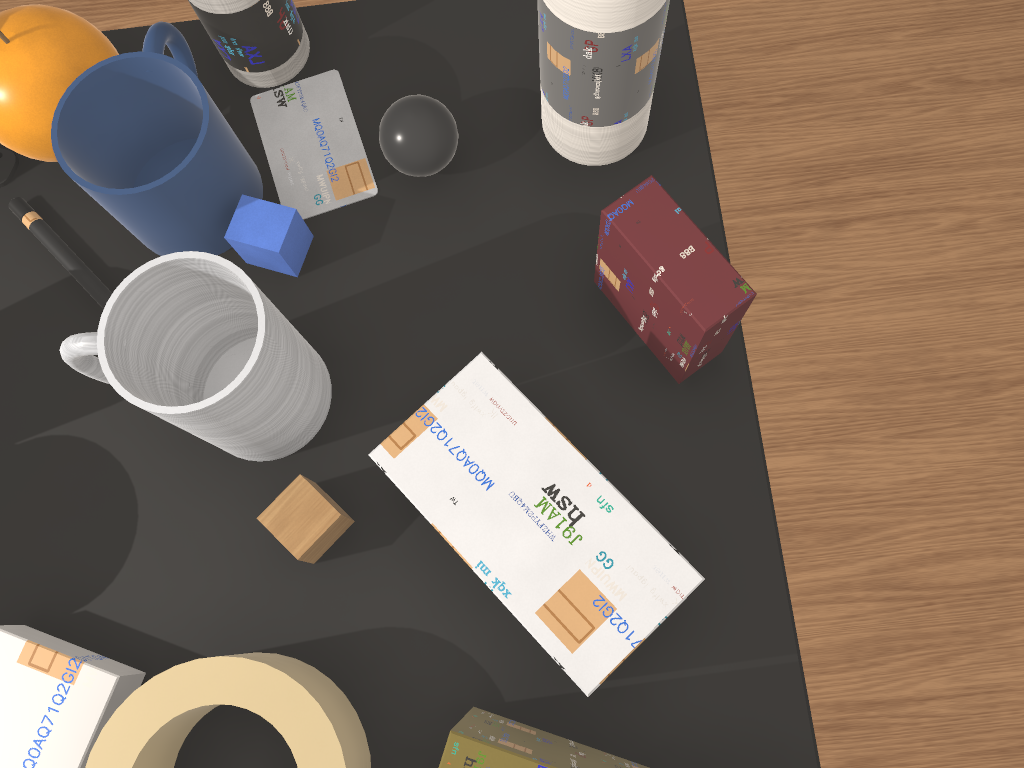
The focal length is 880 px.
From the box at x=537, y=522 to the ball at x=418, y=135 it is 21.5 cm.
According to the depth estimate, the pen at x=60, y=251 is 48.4 cm from the camera.
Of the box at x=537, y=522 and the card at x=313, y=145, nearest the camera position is the box.
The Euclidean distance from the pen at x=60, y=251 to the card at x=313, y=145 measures 15.0 cm.
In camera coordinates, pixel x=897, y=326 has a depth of 142.1 cm.
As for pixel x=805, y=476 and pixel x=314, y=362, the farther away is pixel x=805, y=476.
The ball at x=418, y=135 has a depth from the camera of 45.7 cm.
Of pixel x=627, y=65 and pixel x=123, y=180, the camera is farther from pixel x=123, y=180.
